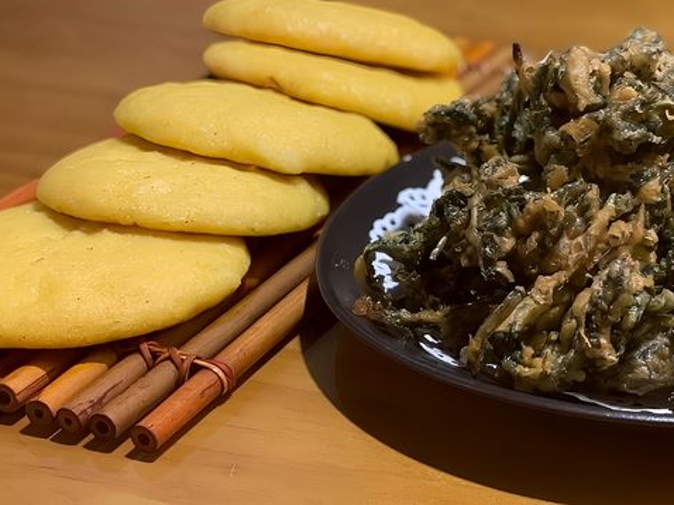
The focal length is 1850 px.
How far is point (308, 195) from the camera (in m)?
0.64
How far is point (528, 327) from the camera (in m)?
0.53
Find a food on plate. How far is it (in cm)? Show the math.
Location: (179, 192)
Edge pixels: (41, 178), (326, 206)
Apparent size = √((326 - 41)² + (206 - 178)²) = 286 px
Actual size ≈ 9.5 cm
Distance from the camera = focal length · actual size / apparent size = 1850 · 9.5 / 286 = 61.5 cm
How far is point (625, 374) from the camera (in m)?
0.52
